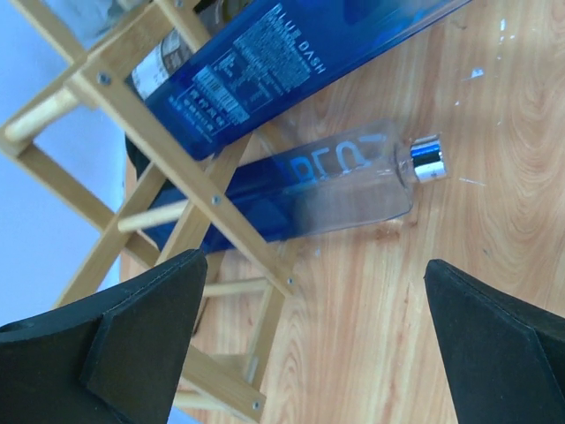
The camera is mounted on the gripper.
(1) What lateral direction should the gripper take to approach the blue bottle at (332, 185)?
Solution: right
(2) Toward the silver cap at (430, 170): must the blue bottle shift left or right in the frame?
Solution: right
